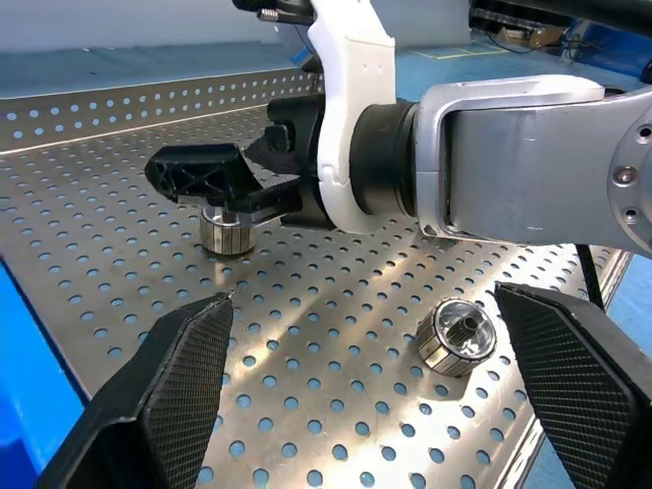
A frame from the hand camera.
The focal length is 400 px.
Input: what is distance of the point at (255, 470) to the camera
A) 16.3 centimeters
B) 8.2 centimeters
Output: A
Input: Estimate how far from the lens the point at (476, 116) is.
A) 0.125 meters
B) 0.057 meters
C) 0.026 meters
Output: A
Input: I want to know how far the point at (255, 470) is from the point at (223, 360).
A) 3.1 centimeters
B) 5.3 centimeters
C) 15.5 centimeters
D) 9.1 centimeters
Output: D
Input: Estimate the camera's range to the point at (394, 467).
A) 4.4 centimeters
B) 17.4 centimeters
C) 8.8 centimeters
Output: B
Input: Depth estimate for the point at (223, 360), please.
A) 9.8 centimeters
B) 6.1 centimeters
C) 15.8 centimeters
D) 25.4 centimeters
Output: A
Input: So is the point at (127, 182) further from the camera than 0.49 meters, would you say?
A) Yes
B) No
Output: B
